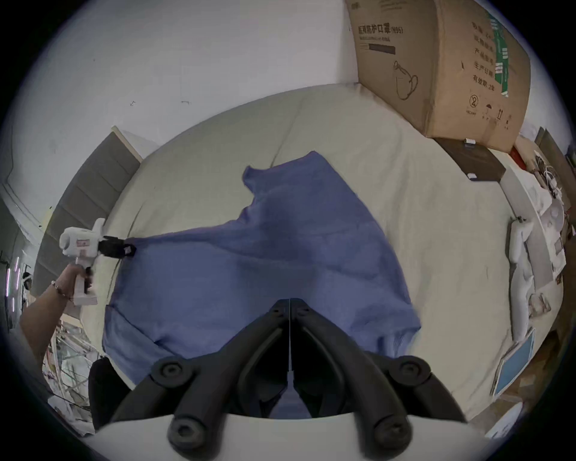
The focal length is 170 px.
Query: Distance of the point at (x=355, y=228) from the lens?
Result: 22.7 cm
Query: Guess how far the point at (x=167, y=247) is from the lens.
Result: 30.9 cm
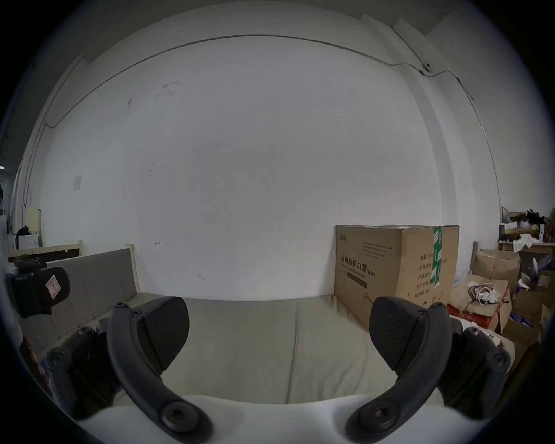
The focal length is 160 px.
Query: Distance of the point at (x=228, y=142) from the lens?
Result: 100.8 cm
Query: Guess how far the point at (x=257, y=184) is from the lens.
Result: 102.7 cm
